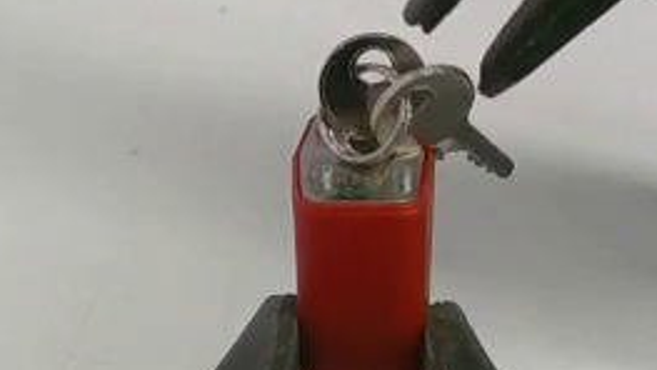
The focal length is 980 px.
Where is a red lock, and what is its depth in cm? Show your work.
Position in the image: (363, 216)
Endpoints: (298, 260), (428, 260)
Apparent span = 428 - 298 = 130 px
Actual span ≈ 1.7 cm
Distance = focal length × actual span / apparent span = 980 × 1.7 / 130 = 12.8 cm
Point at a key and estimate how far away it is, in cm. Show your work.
Position in the image: (440, 96)
Endpoints: (437, 150), (469, 77)
Apparent span = √((469 - 437)² + (150 - 77)²) = 80 px
Actual span ≈ 1.1 cm
Distance = focal length × actual span / apparent span = 980 × 1.1 / 80 = 13.5 cm
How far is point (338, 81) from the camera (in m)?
0.129
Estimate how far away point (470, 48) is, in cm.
46.7
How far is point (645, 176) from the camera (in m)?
0.436
